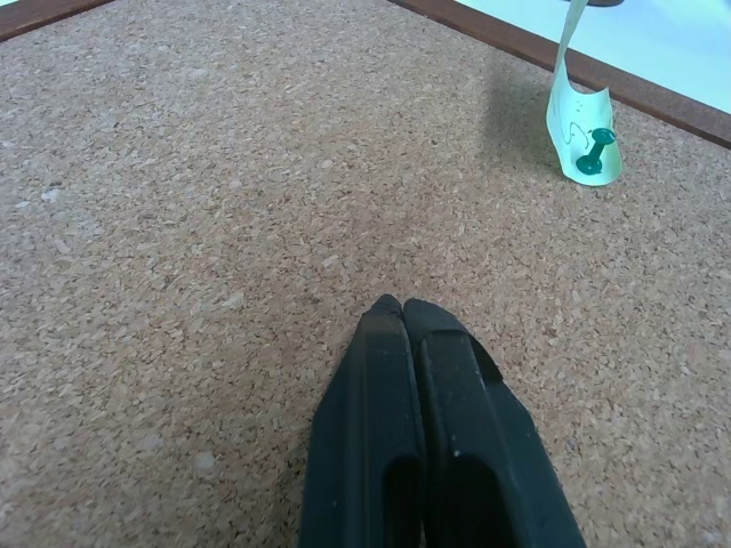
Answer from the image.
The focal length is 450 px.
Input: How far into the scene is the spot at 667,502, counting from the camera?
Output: The camera is 0.087 m from the spot at 667,502.
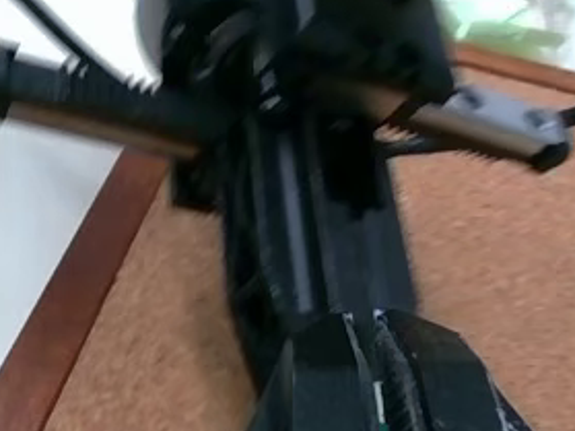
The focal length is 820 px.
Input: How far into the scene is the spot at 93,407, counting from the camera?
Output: The camera is 0.215 m from the spot at 93,407.
